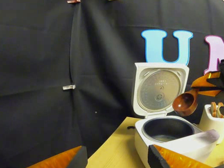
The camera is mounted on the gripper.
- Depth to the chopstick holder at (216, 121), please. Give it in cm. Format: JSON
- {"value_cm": 47.5}
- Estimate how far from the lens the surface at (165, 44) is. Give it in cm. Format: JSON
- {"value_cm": 80.3}
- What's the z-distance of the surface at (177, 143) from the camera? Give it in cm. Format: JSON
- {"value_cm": 33.3}
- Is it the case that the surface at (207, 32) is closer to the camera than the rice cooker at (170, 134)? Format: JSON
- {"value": false}
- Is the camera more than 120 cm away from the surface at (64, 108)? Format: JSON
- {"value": false}
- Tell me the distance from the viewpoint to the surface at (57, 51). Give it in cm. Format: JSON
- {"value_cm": 82.5}
